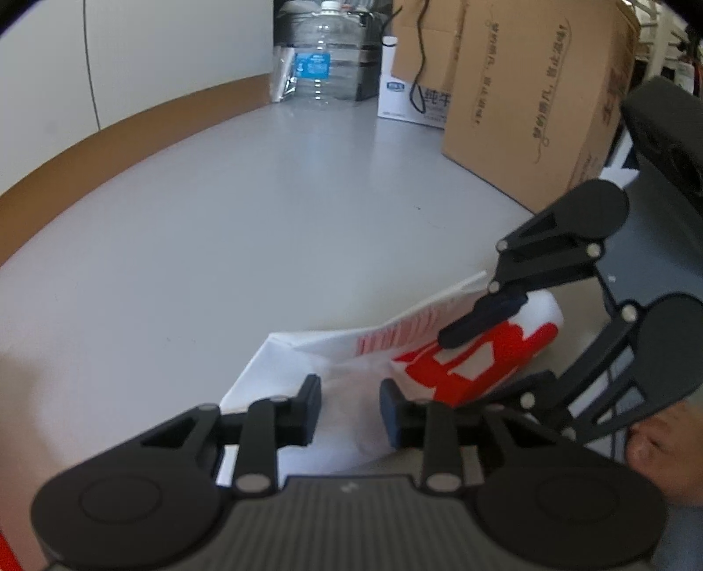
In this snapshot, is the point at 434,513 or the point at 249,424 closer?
the point at 434,513

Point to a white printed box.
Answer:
(397,102)

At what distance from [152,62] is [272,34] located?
15.51 inches

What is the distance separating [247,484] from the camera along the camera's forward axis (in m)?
0.058

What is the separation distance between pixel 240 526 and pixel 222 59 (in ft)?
2.776

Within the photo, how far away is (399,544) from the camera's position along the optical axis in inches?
1.65

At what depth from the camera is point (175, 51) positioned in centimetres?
44.0

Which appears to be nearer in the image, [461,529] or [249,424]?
[461,529]

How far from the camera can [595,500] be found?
0.138ft

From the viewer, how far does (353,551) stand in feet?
0.134

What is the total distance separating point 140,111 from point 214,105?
0.678 ft

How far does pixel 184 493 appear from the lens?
50 mm

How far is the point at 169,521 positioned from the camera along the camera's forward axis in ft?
0.136

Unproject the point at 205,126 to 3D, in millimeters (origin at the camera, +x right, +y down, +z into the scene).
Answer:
(-341, -407, 615)

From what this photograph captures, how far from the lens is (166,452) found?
0.206 ft

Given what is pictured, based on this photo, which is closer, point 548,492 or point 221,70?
point 548,492

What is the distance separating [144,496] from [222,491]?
17 millimetres

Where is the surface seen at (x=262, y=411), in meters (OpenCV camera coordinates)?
(-0.028, 0.033, 0.093)
